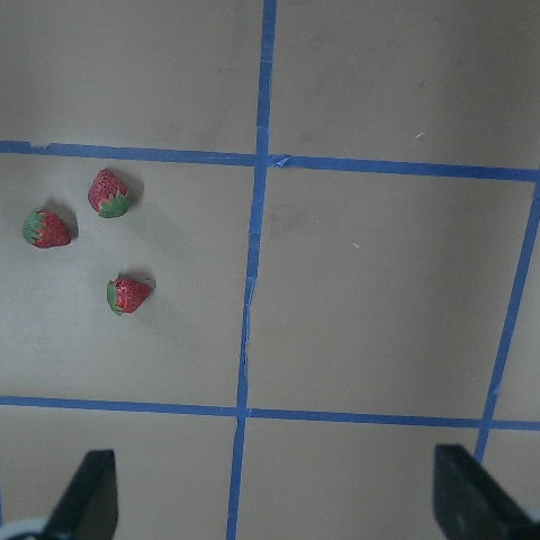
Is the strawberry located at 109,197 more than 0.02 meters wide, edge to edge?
yep
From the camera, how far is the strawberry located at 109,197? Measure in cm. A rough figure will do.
Approximately 41 centimeters.
